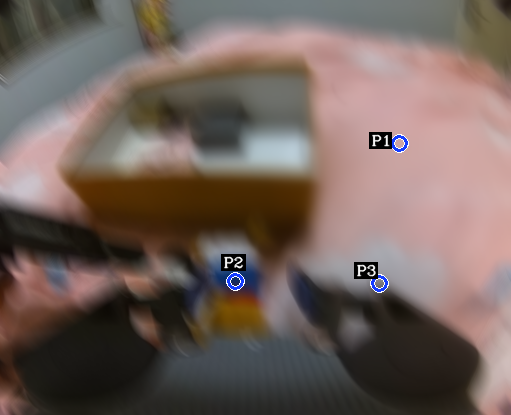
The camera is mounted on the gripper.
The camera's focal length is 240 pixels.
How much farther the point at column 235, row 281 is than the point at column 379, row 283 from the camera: 5.3 cm.
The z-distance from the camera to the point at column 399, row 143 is 21.8 cm.
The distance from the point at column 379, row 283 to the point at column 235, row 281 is 11.5 cm.
